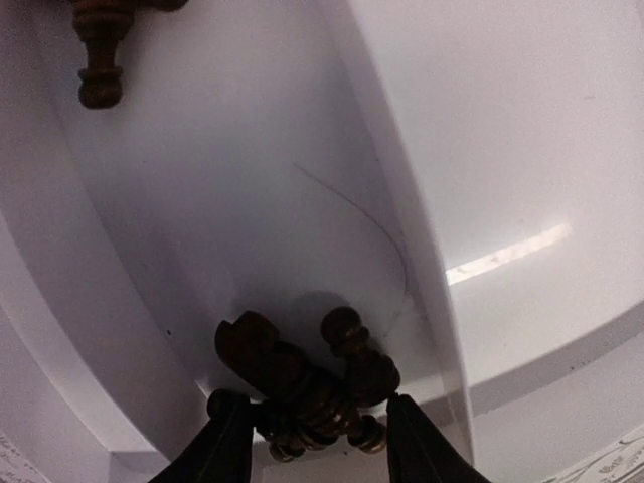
The depth at point x=549, y=352 is 9.8 cm.
Taking depth into account, point x=145, y=298 and point x=549, y=352 are 13.5 cm apart.
Point x=597, y=393 appears at a camera distance of 9.5 cm.
